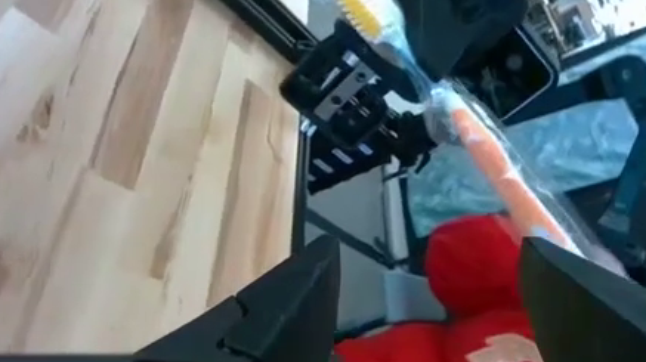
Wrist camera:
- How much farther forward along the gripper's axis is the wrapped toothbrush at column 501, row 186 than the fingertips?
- 5.3 cm or so.
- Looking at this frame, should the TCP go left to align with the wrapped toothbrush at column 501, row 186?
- no
